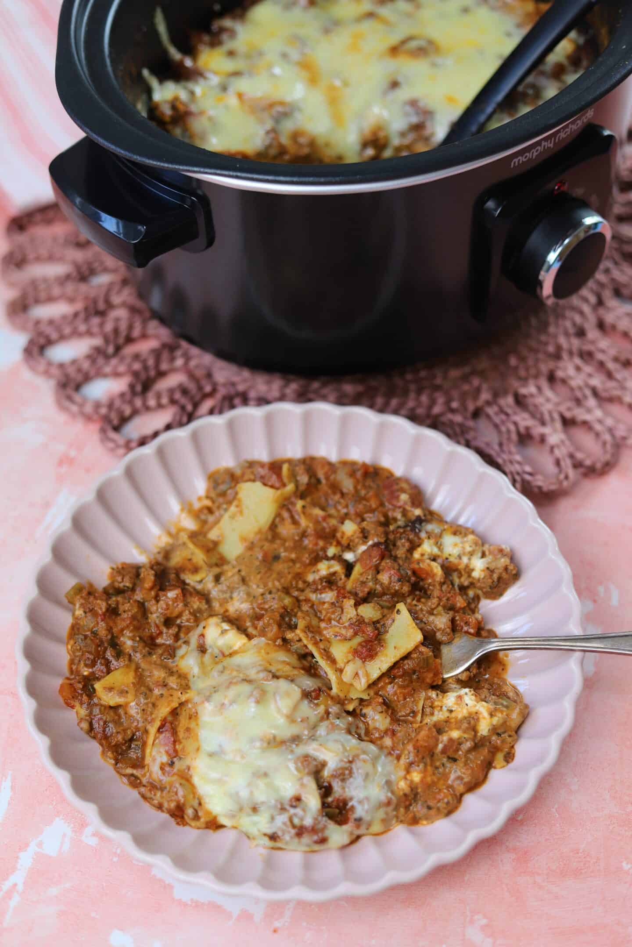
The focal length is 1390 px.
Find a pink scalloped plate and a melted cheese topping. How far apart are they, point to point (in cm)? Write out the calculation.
Pink scalloped plate: at (138, 528), depth ≈ 64.2 cm
Melted cheese topping: at (282, 752), depth ≈ 54.0 cm
Offset across the image ≈ 10.8 cm
Depth offset = 64.2 − 54.0 = 10.2 cm
Straight-line distance = √(offset across the image² + depth offset²) = √(10.8² + 10.2²) = 14.9 cm
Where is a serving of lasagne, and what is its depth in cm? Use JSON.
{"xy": [299, 658], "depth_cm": 57.7}
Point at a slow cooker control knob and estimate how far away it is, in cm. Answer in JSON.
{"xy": [557, 249], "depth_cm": 60.7}
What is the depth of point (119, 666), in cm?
58.5
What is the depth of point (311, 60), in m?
0.680
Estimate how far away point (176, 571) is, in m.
0.622
